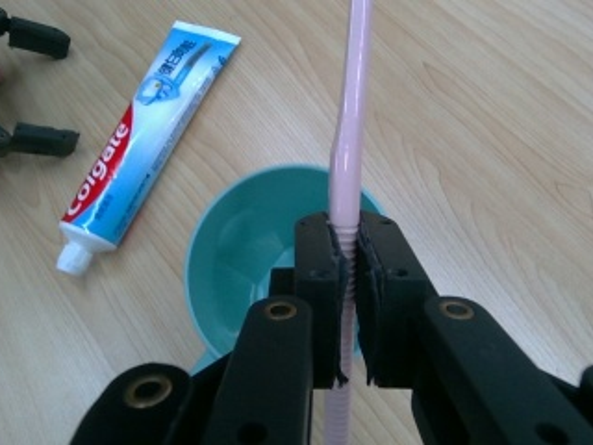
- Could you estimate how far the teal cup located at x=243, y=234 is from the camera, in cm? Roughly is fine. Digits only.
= 20
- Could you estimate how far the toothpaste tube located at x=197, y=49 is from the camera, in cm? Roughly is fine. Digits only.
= 31
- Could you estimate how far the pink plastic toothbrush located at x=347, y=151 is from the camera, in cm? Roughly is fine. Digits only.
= 9
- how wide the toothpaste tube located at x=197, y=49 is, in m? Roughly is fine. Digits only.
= 0.04
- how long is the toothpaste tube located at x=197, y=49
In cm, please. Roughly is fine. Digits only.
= 21
